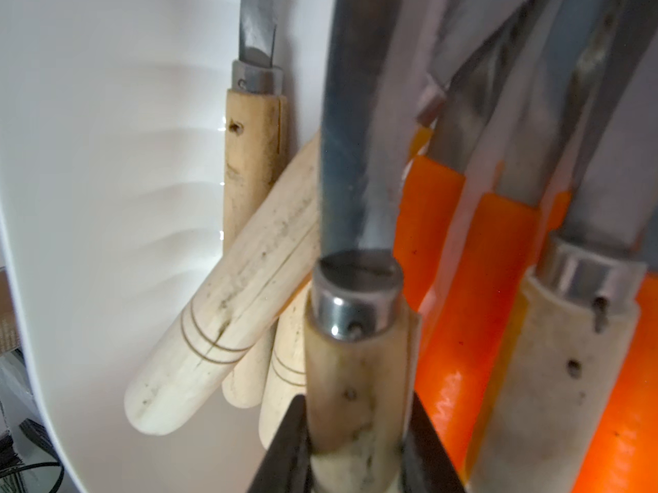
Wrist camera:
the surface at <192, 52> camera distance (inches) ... 4.6
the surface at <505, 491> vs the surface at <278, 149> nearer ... surface at <505, 491>
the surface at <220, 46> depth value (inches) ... 4.7
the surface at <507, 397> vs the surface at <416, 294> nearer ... surface at <507, 397>
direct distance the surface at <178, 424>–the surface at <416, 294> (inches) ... 3.5
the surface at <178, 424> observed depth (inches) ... 4.9
